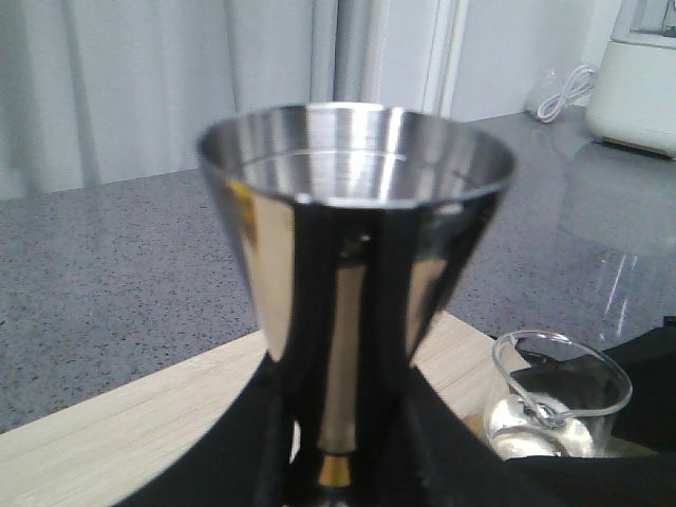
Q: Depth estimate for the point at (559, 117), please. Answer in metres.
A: 1.041
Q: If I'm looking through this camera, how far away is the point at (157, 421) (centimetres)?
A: 24.2
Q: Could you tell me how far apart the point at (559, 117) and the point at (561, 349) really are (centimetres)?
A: 93.2
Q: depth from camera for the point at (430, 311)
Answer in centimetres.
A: 7.8
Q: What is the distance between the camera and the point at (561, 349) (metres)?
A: 0.221
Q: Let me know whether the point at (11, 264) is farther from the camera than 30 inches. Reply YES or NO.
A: NO
